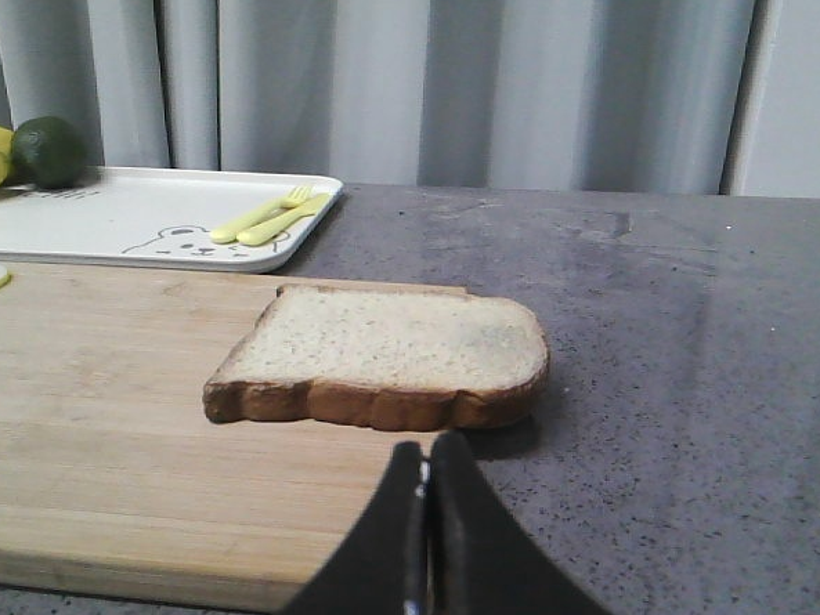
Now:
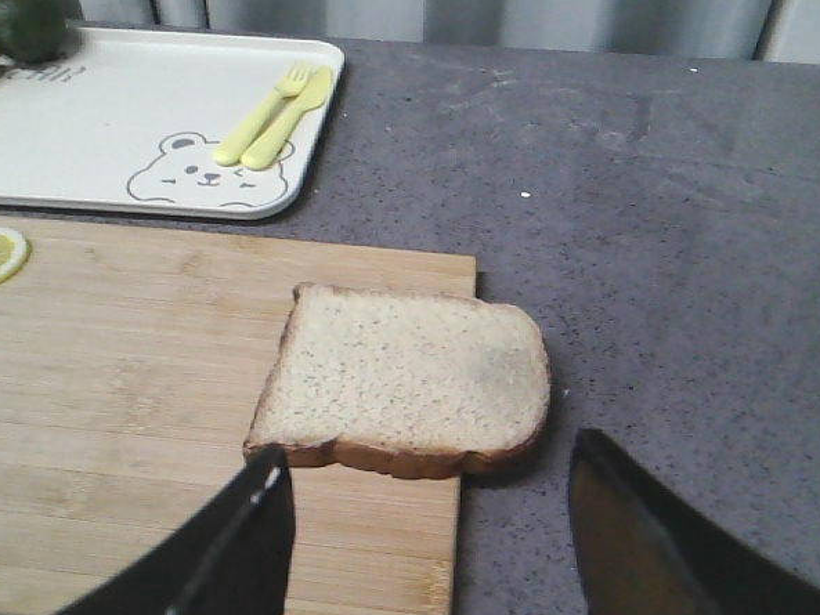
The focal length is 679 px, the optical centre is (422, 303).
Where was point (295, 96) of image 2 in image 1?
[293, 207]
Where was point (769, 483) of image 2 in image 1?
[806, 457]
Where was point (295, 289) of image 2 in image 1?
[278, 289]
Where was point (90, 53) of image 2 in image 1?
[105, 184]
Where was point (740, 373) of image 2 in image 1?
[754, 377]
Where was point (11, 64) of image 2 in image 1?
[30, 188]
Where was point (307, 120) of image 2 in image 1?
[304, 221]
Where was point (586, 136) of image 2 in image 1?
[571, 233]
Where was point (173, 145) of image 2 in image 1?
[172, 233]
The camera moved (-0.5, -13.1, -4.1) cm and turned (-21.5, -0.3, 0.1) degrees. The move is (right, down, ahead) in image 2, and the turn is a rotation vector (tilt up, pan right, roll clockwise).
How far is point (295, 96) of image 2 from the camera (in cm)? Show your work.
Same point in image 1: (293, 207)
Lens distortion: small
Without the rotation = (293, 207) rotated by (21.5, 0.3, -0.1) degrees = (279, -81)
Parallax in y = -81 - 96 = -177 px
Pixels from centre = -81 - 303 = -384 px
Depth = (focal length * move down - pixels from centre * move ahead) / parallax = (679 * (-13.1) - (-384) * (-4.1)) / (-177) = (-8894.9 - 1574.4) / (-177) = -10469.3 / (-177) = 59.1 cm
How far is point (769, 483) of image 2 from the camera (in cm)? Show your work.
Same point in image 1: (806, 457)
Lens distortion: small
Without the rotation = (806, 457) rotated by (21.5, 0.3, -0.1) degrees = (806, 198)
Parallax in y = 198 - 483 = -285 px
Pixels from centre = 198 - 303 = -105 px
Depth = (focal length * move down - pixels from centre * move ahead) / parallax = (679 * (-13.1) - (-105) * (-4.1)) / (-285) = (-8894.9 - 430.5) / (-285) = -9325.4 / (-285) = 32.7 cm
